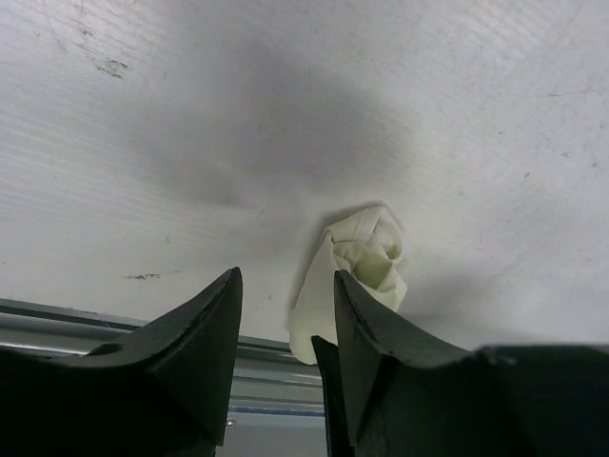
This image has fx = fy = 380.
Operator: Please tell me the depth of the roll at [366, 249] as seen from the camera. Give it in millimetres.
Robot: 189 mm.
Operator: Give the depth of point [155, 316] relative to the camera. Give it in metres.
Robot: 0.219 m.
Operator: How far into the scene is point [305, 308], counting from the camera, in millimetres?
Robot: 210 mm.
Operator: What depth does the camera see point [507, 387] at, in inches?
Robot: 1.2 in.
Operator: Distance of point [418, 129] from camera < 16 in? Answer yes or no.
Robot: Yes.
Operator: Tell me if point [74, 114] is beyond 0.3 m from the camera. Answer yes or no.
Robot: No.
